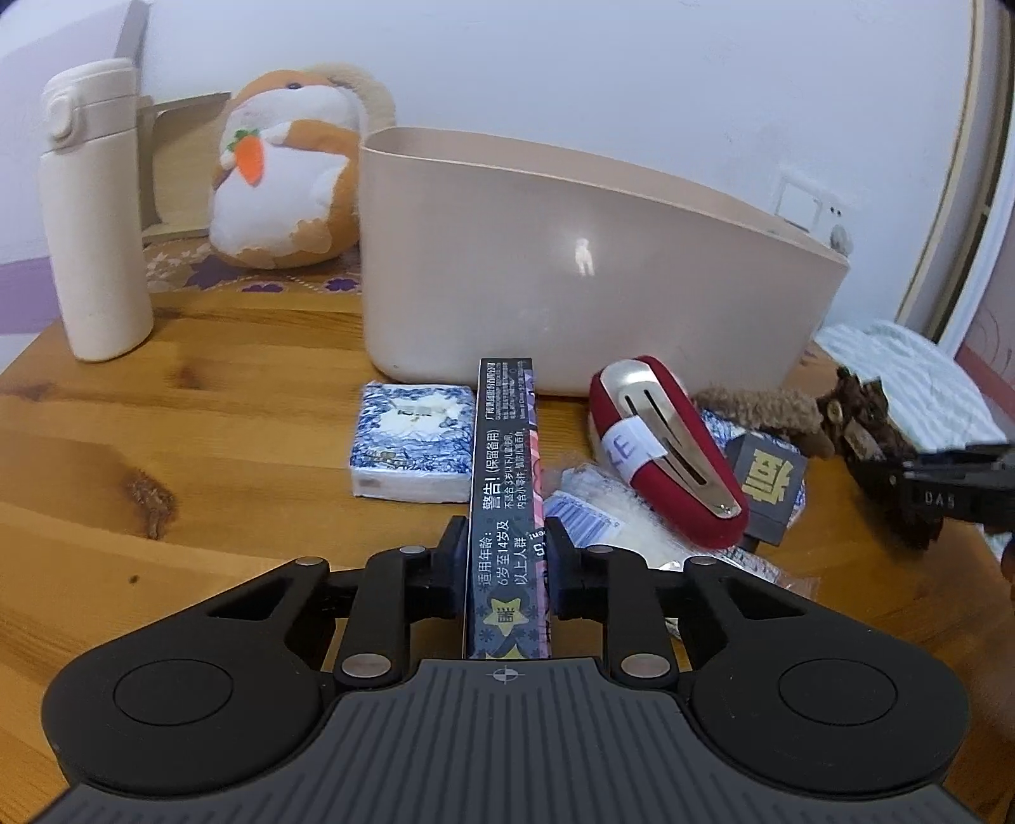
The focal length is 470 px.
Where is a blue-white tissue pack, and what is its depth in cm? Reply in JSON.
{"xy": [413, 444], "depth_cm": 18.6}
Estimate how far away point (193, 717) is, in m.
0.042
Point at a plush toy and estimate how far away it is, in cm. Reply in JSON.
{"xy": [280, 178], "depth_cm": 27.3}
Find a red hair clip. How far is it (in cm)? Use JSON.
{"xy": [667, 457], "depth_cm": 17.6}
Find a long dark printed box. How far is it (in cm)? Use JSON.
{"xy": [508, 482], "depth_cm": 14.6}
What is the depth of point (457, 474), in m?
0.177
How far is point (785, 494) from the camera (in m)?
0.168
